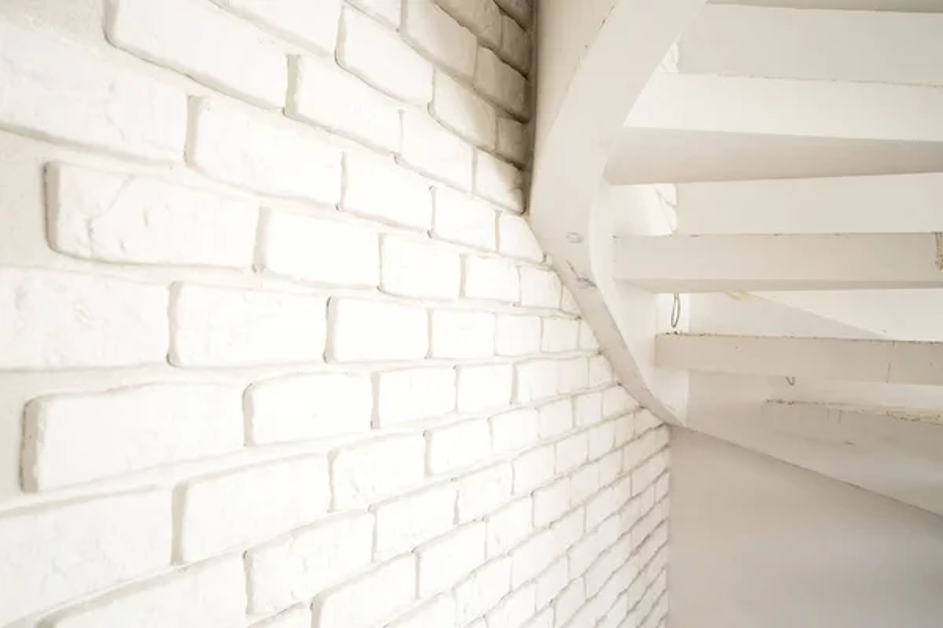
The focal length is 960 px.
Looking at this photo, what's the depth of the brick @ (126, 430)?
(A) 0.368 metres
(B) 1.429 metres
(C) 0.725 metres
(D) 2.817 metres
(C) 0.725 metres
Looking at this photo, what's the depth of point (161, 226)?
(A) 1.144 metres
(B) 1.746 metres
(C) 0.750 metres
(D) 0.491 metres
(C) 0.750 metres
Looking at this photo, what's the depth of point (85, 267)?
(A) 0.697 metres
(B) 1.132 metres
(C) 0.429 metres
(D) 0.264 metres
(A) 0.697 metres
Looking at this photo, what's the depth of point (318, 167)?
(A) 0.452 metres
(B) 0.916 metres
(B) 0.916 metres
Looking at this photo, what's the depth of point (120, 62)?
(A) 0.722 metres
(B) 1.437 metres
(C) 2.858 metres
(A) 0.722 metres
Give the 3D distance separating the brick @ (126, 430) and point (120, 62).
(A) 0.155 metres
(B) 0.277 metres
(B) 0.277 metres
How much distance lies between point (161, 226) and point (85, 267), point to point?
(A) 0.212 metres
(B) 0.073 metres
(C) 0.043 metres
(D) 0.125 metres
(B) 0.073 metres
